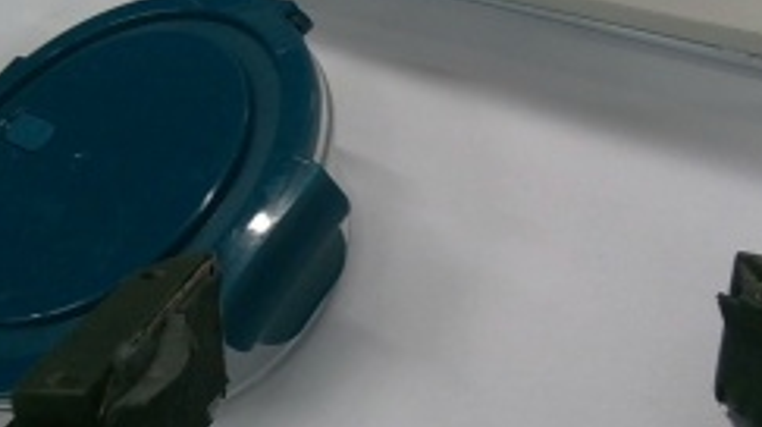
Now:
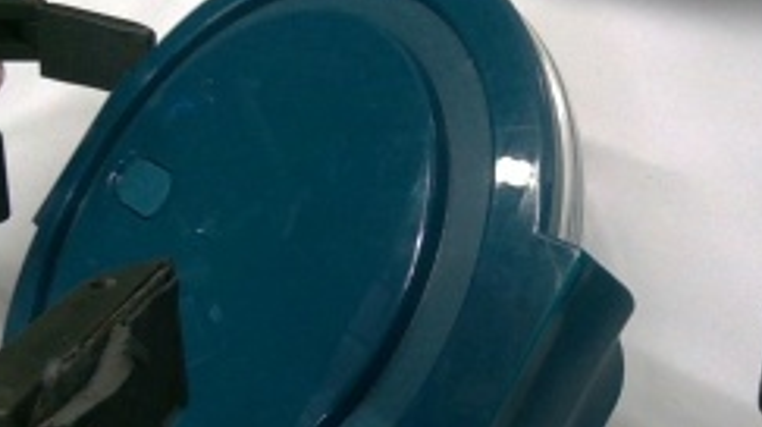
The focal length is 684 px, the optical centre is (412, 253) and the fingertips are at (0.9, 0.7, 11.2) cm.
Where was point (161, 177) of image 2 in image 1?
[46, 127]
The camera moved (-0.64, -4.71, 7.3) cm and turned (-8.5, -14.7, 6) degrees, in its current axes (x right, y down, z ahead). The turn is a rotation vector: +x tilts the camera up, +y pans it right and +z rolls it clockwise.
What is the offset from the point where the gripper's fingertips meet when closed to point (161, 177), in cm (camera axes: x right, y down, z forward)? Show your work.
Same point in image 1: (46, 127)
Lens distortion: small
Corrected for the turn = (46, 127) rotated by (8.5, 14.7, -6) degrees = (225, 64)
Shift in y = 64 - 177 = -113 px
Pixels from centre = 64 - 253 = -189 px
Depth = (focal length × move down - pixels from centre × move ahead) / shift = (684 × (-4.71) - (-189) × 7.3) / (-113) = (-3221.64 - (-1379.7)) / (-113) = -1841.94 / (-113) = 16.3 cm
Right of the camera = (x - centre x) × depth / focal length = (161 - 412) × 16.3 / 684 = -6.0 cm
Down from the camera = (y - centre y) × depth / focal length = (177 - 253) × 16.3 / 684 = -1.8 cm
Offset = (right, down, depth) - fingertips = (-6.0, -1.8, 16.3) - (0.9, 0.7, 11.2) = (-6.9, -2.5, 5.1) cm
If I closed now, would that point be between the fingertips? no
